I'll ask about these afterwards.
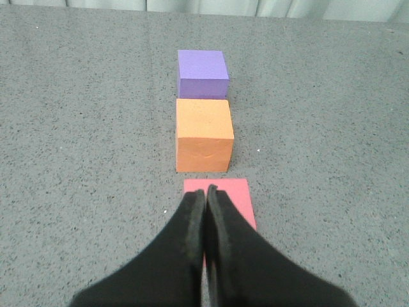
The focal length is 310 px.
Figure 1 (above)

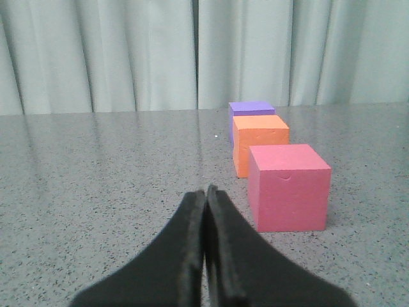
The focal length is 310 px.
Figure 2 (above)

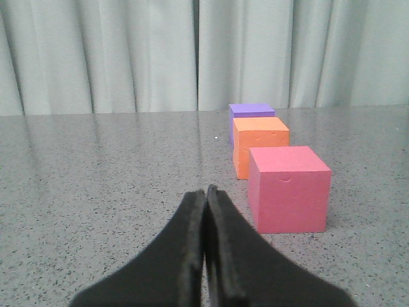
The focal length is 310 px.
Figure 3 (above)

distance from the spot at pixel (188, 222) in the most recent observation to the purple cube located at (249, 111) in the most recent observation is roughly thirty-eight centimetres
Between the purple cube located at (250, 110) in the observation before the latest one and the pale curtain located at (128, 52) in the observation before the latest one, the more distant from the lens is the pale curtain.
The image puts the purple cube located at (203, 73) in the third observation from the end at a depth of thirty-nine centimetres.
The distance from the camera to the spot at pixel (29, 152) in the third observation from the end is thirty-six centimetres.
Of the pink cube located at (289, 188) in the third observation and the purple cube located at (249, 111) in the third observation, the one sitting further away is the purple cube.
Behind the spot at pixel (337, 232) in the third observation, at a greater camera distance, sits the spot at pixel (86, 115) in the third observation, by forty-three centimetres.
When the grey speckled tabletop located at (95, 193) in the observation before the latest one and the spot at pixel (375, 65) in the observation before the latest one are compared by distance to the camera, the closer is the grey speckled tabletop located at (95, 193) in the observation before the latest one.
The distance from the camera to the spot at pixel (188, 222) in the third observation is nine centimetres.
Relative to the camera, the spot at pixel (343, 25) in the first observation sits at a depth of sixty-three centimetres.
